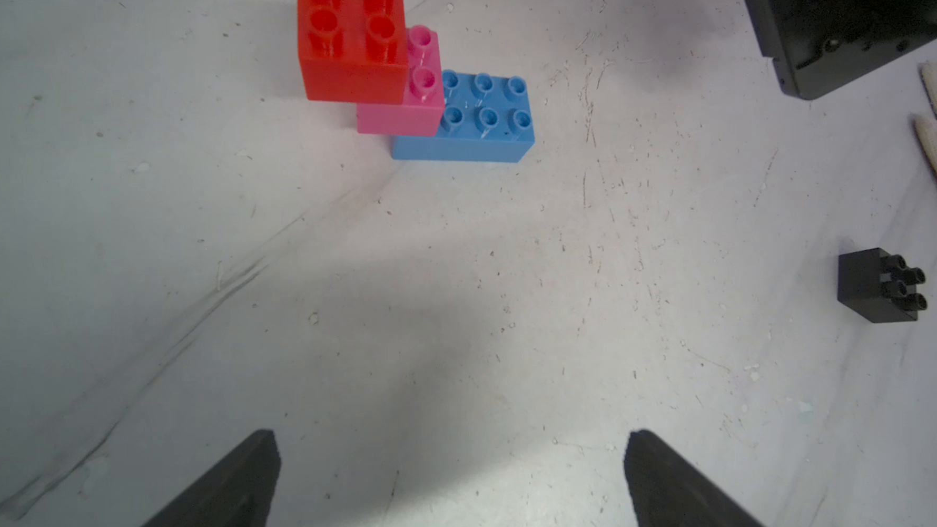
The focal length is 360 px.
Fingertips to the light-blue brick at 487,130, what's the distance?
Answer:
115 millimeters
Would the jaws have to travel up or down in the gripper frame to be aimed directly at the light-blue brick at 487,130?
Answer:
up
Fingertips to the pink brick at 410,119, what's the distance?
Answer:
106 millimeters
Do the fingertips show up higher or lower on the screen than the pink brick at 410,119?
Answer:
lower
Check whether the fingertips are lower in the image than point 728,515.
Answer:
no
